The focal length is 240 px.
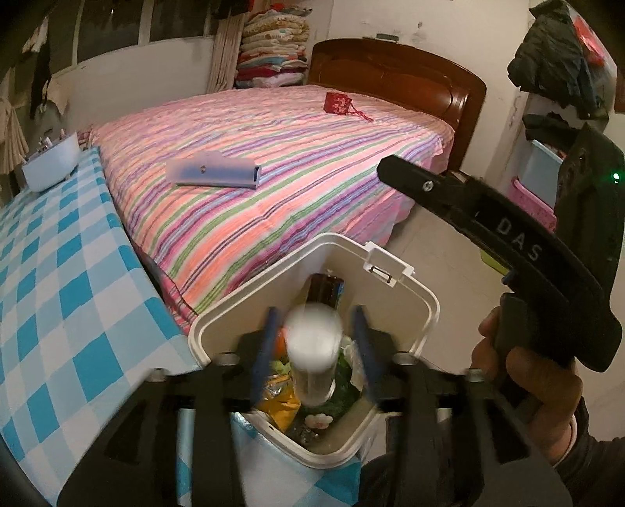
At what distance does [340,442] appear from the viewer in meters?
0.15

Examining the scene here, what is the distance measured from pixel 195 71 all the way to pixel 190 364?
9.874 ft

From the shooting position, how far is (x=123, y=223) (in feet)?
1.15

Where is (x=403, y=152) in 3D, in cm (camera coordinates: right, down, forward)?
(29.3, -33.9, 69.8)

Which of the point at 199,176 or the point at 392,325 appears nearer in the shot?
the point at 392,325

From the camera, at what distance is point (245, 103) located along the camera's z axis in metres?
0.92

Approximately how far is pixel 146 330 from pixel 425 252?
108.0 cm

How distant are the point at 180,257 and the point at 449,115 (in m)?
2.01

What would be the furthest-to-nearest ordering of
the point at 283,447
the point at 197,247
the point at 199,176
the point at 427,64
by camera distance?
1. the point at 427,64
2. the point at 199,176
3. the point at 197,247
4. the point at 283,447

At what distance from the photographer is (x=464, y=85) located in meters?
1.25

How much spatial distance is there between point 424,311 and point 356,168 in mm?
354

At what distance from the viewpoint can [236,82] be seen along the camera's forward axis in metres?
2.11

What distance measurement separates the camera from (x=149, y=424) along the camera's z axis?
0.04 meters

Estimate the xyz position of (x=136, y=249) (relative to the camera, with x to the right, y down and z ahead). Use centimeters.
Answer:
(-28.5, -1.0, 30.9)

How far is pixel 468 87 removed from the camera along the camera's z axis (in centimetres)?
123.4

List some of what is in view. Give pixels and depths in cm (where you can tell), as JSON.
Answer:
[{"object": "white-capped cylindrical can", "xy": [313, 351]}, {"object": "striped bed", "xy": [274, 164], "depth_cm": 42.4}, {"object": "blue checked cloth", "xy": [51, 273]}, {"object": "pale bowl", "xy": [51, 166]}, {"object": "red pouch", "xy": [340, 103], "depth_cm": 87.6}, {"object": "white trash bin", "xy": [424, 308], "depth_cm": 24.9}]

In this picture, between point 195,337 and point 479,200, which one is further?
point 195,337

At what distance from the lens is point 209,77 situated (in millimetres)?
2023
